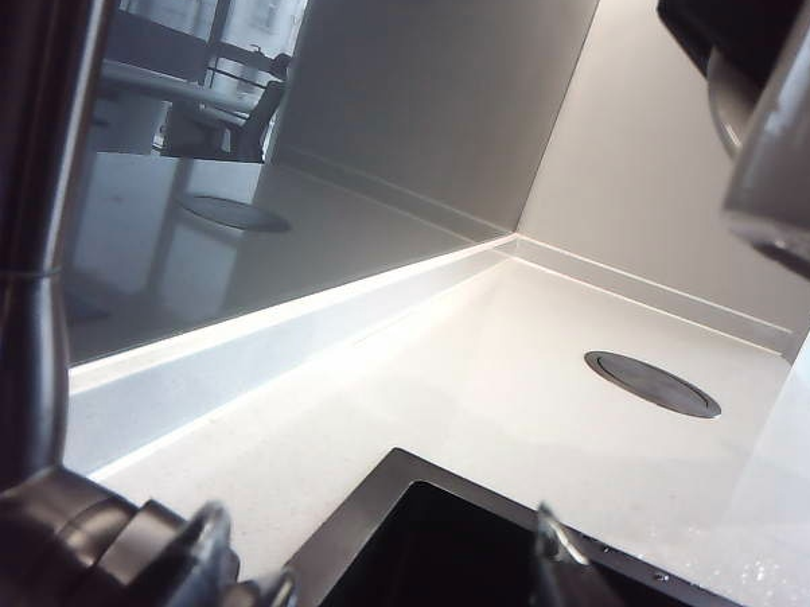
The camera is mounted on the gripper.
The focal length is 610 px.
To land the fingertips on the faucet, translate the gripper 8.6 cm left, 6.7 cm up and 9.9 cm forward.
